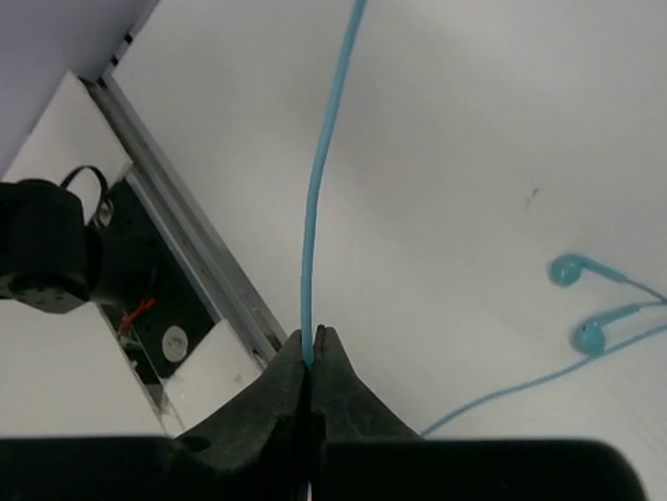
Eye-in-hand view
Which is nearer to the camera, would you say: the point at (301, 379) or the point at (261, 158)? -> The point at (301, 379)
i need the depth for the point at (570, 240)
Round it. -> Approximately 30 cm
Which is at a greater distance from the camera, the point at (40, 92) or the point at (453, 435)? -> The point at (40, 92)
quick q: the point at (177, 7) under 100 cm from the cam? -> Yes
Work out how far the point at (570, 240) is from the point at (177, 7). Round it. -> Approximately 43 cm
